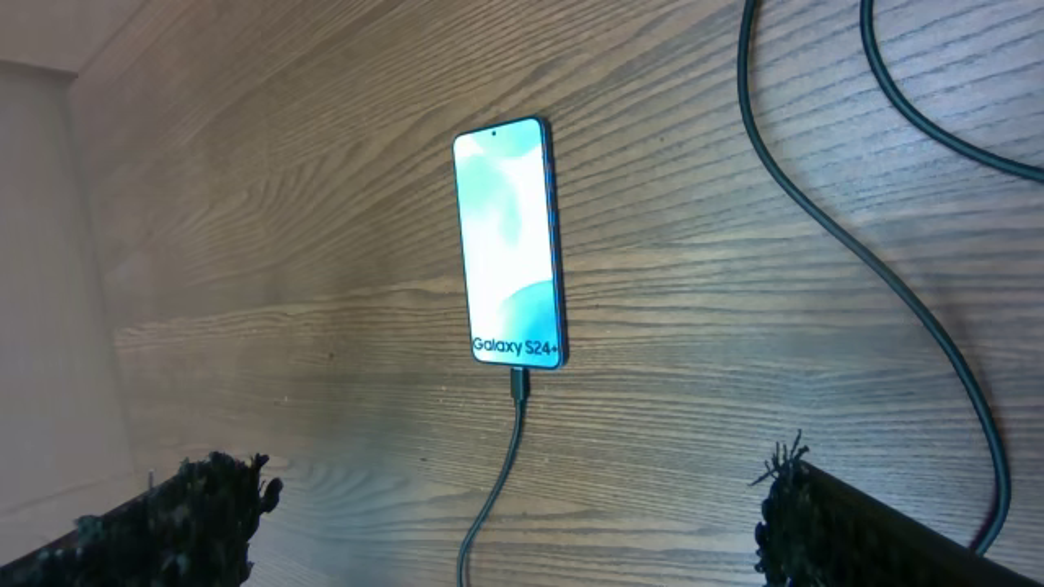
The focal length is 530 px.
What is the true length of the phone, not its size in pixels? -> 16 cm
